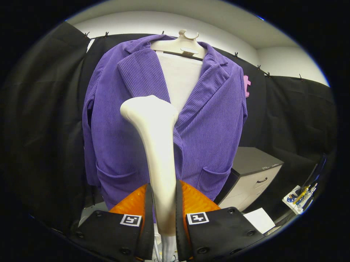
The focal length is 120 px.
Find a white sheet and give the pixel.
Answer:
(258, 220)

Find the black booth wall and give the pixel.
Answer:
[45,109]

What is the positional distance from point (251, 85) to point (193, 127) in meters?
1.37

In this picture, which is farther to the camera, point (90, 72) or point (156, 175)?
point (90, 72)

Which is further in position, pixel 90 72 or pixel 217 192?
pixel 90 72

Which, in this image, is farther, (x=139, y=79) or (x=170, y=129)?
(x=139, y=79)

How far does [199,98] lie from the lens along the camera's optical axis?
0.870ft

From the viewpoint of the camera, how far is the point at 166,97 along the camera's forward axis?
9.71 inches

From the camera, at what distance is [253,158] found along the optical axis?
1.797 ft

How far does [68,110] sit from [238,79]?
110.3 centimetres

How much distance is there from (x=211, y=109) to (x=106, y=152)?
26.9cm

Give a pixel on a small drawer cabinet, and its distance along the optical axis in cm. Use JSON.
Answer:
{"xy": [254, 175], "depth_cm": 40.6}

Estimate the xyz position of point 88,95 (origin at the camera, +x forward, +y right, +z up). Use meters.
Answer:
(0.210, -0.198, 0.099)

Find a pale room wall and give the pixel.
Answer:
[220, 32]

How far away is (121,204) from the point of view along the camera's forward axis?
0.255ft

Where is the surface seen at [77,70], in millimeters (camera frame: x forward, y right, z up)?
(612, -805, 614)

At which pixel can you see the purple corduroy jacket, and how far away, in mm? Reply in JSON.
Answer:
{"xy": [213, 123], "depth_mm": 291}

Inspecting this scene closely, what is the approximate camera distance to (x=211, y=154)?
298 millimetres

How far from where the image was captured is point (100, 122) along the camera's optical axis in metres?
0.22

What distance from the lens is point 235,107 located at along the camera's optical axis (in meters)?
0.31

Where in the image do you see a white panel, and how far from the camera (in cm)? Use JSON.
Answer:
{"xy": [181, 79], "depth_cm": 26.2}

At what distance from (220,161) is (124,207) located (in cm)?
29.5

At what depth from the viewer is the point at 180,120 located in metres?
0.26
